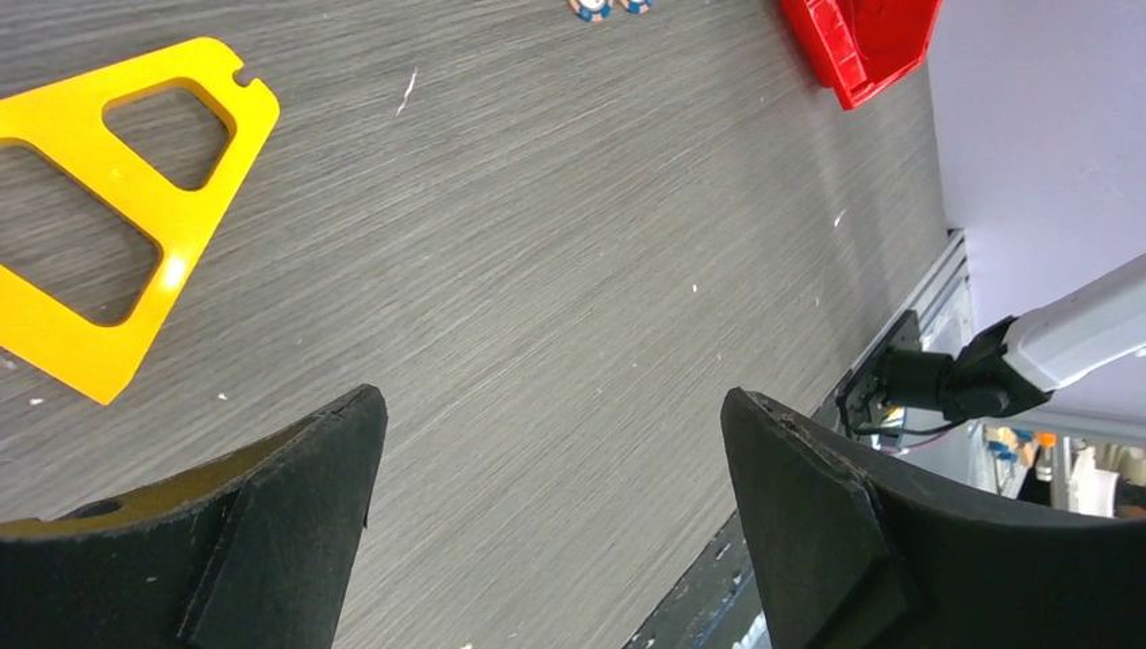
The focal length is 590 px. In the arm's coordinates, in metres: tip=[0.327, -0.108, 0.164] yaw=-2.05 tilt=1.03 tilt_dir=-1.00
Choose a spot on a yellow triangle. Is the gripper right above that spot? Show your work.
Yellow triangle: pixel (89, 354)
Spot straight below the gripper: (349, 356)
Gap right in the image: about -0.092 m
Gap up in the image: about 0.006 m
Image right, in the arm's axes = (cos(yaw), sin(yaw)) = (cos(-2.05), sin(-2.05)) = (-0.461, -0.887)
Image up, in the arm's axes = (-sin(yaw), cos(yaw)) = (0.887, -0.461)
Move = gap right * image right + gap up * image up = -0.092 * (-0.461, -0.887) + 0.006 * (0.887, -0.461) = (0.048, 0.079) m
New position = tip + move = (0.327, -0.108) + (0.048, 0.079) = (0.375, -0.029) m
Length of the move = sqrt(0.048^2 + 0.079^2) = 0.092 m
Lined up (within 0.02 m)? 0.092 >= 0.02, so no
